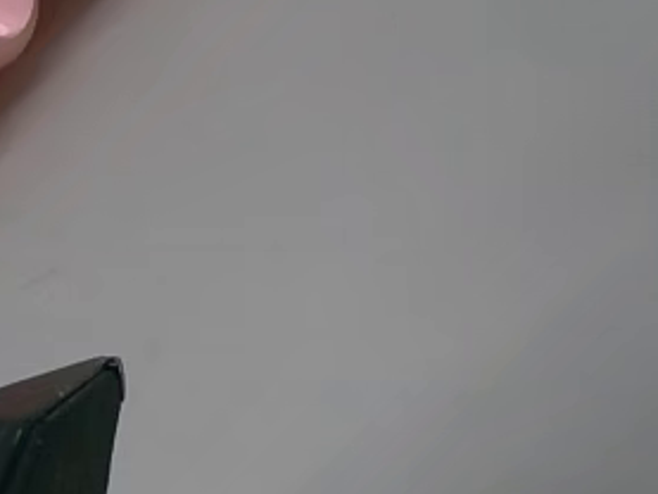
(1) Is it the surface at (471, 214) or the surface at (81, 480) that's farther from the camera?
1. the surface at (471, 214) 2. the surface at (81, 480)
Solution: 1
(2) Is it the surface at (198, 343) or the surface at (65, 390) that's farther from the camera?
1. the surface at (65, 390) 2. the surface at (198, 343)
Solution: 2
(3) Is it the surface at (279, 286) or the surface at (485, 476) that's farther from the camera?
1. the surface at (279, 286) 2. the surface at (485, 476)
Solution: 1
